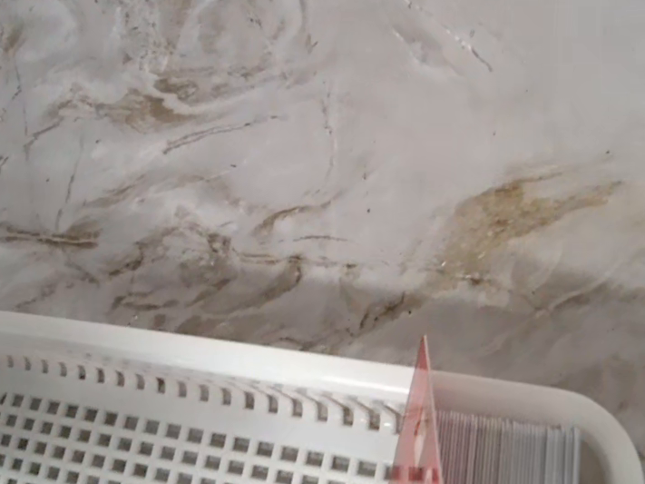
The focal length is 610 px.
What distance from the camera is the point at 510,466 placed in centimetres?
12.5

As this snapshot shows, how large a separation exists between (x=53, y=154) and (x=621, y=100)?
246mm

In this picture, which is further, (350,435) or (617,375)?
(350,435)

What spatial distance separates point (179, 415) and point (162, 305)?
0.144 feet

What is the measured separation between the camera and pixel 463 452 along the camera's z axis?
131 millimetres

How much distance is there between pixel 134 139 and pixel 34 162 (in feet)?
0.18

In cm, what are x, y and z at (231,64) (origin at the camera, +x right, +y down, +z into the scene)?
(-3.6, -6.9, 28.2)

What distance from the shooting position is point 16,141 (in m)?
0.32

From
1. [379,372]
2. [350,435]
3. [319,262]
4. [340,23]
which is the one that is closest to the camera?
[379,372]

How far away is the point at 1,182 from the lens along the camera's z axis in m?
0.32

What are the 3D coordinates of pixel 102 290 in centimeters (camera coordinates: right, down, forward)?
(-8.8, 2.1, 26.9)

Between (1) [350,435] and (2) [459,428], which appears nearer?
(2) [459,428]

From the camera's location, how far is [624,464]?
0.424 feet

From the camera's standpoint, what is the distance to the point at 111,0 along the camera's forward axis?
32.7 centimetres

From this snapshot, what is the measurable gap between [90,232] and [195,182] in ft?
0.17

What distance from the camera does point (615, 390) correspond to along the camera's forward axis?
17.3cm

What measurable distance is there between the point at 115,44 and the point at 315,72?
0.11 meters

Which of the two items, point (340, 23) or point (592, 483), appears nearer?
point (592, 483)

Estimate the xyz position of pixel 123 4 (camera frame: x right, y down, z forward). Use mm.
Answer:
(-90, -102, 322)

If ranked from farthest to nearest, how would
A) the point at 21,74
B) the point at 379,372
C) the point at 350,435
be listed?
the point at 21,74 > the point at 350,435 > the point at 379,372

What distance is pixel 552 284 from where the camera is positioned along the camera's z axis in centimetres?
19.2

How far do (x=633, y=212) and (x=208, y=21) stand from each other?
0.20 metres

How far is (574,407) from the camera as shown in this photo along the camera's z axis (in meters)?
0.14
